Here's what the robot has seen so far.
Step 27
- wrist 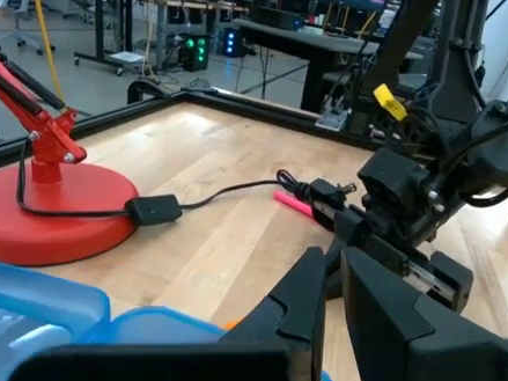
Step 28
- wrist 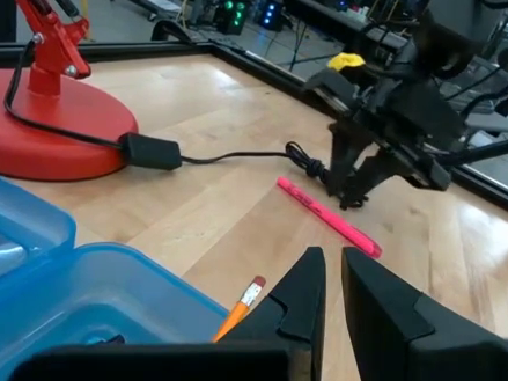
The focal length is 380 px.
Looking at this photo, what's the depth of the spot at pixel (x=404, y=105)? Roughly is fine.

33 cm

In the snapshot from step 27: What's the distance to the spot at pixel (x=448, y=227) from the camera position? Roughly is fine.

48 cm

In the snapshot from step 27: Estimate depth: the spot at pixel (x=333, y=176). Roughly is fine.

58 cm

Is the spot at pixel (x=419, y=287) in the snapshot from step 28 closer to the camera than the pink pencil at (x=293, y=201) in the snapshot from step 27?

yes

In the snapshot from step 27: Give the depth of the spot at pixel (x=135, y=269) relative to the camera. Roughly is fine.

33 cm

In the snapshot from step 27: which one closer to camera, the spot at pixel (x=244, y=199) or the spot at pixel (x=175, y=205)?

the spot at pixel (x=175, y=205)

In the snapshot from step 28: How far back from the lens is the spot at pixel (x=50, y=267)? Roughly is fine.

21 cm

